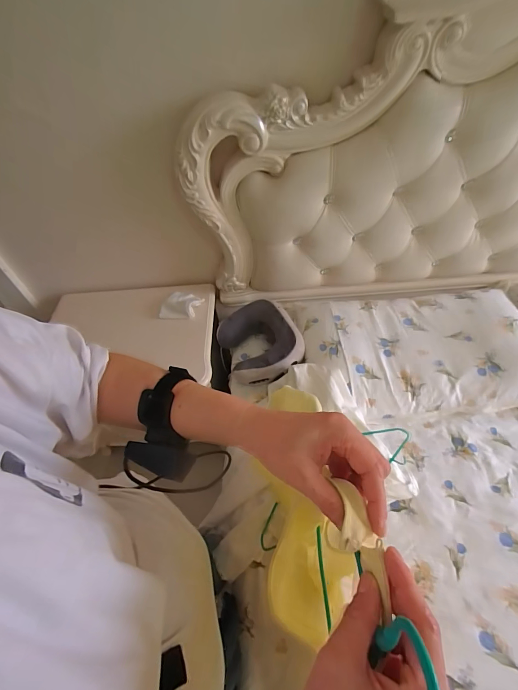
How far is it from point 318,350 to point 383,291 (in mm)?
386

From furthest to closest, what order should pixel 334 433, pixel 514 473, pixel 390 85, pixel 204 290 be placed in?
1. pixel 204 290
2. pixel 514 473
3. pixel 390 85
4. pixel 334 433

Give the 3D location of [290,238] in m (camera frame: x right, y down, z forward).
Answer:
(0.092, -0.313, 0.987)

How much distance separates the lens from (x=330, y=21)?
85.9 centimetres

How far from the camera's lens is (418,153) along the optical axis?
2.769ft

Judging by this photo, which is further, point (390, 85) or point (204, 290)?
point (204, 290)

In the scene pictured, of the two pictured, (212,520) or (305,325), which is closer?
(212,520)

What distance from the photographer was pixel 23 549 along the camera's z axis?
18.7cm

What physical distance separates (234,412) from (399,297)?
1065 mm

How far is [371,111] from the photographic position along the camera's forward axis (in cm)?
78.0

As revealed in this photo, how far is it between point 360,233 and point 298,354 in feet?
1.315

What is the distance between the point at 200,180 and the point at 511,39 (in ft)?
2.426

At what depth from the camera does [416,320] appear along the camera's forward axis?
3.506 ft

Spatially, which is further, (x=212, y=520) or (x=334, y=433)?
(x=212, y=520)

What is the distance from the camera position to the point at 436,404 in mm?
939

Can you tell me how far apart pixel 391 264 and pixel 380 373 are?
0.369m

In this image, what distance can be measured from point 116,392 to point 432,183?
96.5 centimetres

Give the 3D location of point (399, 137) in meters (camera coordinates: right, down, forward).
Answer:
(0.342, -0.508, 0.820)

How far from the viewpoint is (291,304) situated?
120.1 centimetres

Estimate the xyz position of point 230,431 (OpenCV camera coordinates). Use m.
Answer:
(-0.025, 0.077, 0.296)

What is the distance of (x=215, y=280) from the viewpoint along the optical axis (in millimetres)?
1132

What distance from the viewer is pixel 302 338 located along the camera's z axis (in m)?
1.030

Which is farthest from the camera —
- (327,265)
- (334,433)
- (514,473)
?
(327,265)
